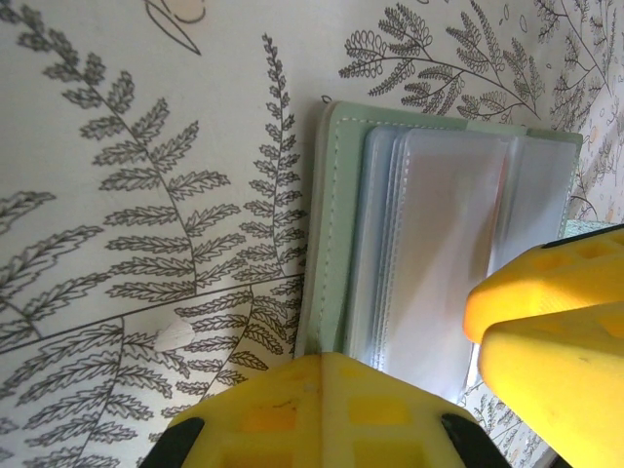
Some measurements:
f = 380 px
<question>What is the distance between the camera and pixel [76, 378], in mm? Roughly is fine.</question>
<answer>62 mm</answer>
<question>Work out which of pixel [220, 198] and pixel [590, 137] is closer to the camera.</question>
<answer>pixel [220, 198]</answer>
<question>Do you think pixel [176, 198] or pixel [441, 254] is closer to the camera?</question>
<answer>pixel [176, 198]</answer>
